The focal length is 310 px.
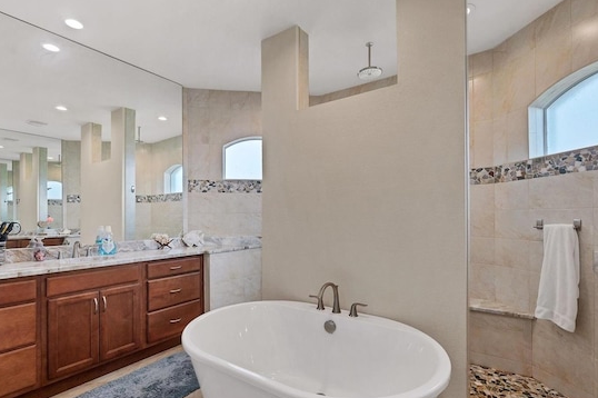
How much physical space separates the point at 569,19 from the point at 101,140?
147 inches

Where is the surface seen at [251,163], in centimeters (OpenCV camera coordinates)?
(-57, -41, 374)

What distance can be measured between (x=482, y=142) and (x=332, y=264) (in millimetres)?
1794

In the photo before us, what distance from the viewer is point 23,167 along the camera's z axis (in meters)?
2.39

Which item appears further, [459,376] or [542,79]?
[542,79]

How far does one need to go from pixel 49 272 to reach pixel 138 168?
1393 millimetres

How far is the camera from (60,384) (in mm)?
2019

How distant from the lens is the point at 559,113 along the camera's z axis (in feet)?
7.92

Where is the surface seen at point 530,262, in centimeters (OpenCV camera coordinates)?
(177, 49, 243)

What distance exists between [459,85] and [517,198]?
1.29 metres

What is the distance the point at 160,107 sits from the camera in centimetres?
330

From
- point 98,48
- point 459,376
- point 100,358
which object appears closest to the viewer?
point 459,376

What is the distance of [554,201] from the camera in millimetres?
2260

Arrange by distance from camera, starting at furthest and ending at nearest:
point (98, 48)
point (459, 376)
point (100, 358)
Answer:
point (98, 48)
point (100, 358)
point (459, 376)

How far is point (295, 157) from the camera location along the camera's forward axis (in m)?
2.42

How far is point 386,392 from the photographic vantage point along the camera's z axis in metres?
1.64

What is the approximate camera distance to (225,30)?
2515mm

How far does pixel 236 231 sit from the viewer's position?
11.8 ft

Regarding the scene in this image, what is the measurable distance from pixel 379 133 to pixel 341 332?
127 cm

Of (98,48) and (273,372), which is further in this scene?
(98,48)

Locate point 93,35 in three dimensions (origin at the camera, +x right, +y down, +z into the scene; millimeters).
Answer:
(-1627, -1293, 2486)

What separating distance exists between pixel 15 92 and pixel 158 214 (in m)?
1.50

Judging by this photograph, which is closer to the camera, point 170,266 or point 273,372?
point 273,372
